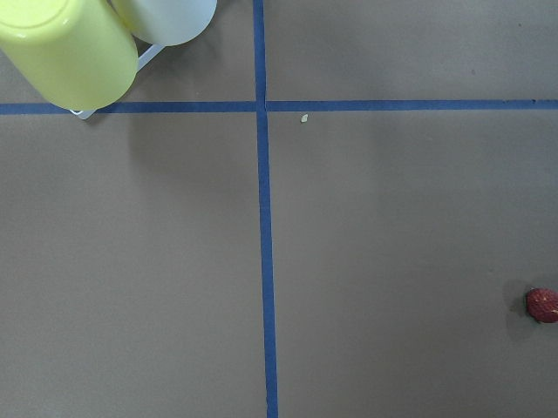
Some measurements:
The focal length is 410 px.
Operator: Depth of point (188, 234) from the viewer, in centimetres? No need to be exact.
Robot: 35
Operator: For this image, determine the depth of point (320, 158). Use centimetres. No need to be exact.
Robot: 37
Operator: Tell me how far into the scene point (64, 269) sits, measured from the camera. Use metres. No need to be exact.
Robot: 0.34
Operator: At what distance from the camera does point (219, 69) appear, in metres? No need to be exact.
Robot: 0.37
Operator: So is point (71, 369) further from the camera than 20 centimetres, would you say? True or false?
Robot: true
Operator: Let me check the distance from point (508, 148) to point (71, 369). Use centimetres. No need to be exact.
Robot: 44
